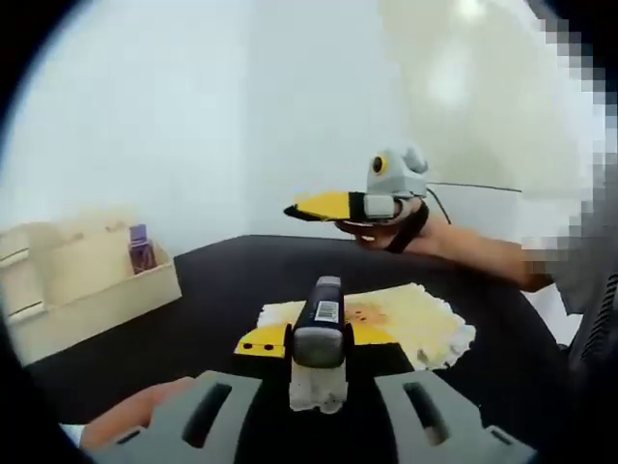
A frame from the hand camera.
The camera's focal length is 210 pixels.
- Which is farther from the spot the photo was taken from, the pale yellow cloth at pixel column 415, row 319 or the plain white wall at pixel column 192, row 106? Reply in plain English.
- Farther: the plain white wall
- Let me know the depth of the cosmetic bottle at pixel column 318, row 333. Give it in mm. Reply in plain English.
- That's 93 millimetres.
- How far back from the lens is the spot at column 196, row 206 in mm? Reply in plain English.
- The depth is 491 millimetres.
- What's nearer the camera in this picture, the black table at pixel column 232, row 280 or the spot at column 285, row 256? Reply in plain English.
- The black table at pixel column 232, row 280 is closest.
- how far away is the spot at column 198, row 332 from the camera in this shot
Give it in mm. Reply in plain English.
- It's roughly 168 millimetres from the lens.
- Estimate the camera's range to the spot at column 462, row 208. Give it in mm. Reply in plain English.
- About 387 millimetres from the camera.
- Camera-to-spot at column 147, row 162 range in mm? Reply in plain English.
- It's about 334 millimetres away.
